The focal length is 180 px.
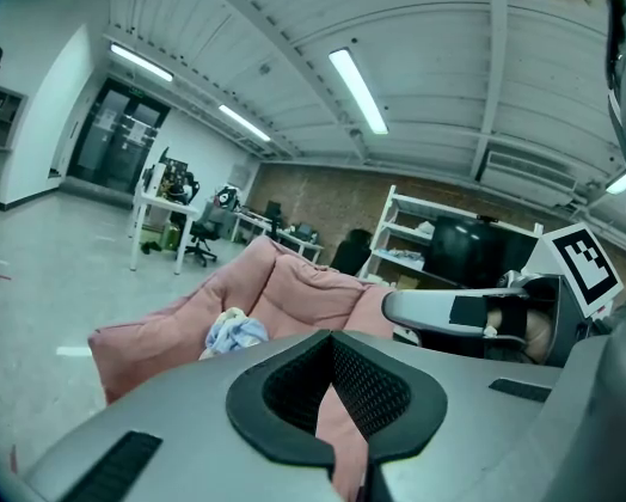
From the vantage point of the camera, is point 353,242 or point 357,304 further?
point 353,242

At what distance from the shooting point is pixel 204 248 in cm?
288.0

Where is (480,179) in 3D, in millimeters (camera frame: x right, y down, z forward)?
(2473, -1039, 1941)

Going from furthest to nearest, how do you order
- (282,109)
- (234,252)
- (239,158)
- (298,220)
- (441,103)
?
(239,158)
(298,220)
(234,252)
(282,109)
(441,103)

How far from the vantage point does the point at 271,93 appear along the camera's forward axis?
2.405 m

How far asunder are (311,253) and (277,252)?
2.726 metres

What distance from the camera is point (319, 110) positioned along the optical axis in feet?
8.313

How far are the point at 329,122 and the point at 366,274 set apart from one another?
2681 mm

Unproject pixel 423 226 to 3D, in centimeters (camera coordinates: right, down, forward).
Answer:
(147.9, -32.2, 216.8)

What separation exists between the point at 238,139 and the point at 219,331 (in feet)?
17.344

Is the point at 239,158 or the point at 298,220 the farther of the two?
the point at 239,158

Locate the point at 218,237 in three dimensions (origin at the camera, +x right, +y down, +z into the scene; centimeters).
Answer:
(-135.7, -18.7, 244.4)

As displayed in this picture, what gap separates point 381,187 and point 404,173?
0.477 m

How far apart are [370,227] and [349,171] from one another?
1.354m

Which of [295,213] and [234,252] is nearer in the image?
[234,252]

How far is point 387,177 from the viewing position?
305.1cm

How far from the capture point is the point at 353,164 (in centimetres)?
341.9

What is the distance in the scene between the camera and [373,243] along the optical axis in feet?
7.956

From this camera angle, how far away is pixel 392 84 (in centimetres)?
148.5

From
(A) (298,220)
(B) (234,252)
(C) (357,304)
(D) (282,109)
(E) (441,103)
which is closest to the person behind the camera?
(C) (357,304)

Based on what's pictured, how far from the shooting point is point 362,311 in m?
0.606

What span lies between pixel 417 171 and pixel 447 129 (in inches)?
41.58

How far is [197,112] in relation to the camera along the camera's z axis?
10.875 ft
